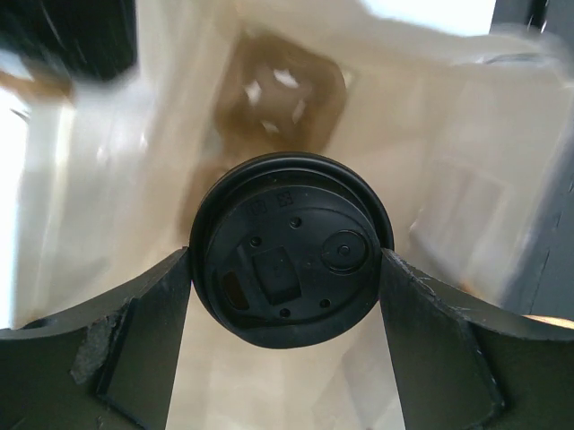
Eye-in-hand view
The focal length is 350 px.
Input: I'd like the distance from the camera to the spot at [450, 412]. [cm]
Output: It's 8.4 centimetres away.
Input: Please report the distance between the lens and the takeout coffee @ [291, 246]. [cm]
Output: I'd estimate 13.9 centimetres.
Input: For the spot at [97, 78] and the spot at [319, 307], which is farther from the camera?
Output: Probably the spot at [319, 307].
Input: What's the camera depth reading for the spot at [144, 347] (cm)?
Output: 9.8 centimetres from the camera.
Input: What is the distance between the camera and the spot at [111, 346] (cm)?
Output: Somewhere near 8.0 centimetres.
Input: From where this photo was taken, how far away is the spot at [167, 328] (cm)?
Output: 11.6 centimetres or so.
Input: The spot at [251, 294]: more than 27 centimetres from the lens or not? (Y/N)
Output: N
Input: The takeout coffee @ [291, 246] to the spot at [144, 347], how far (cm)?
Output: 6.3 centimetres
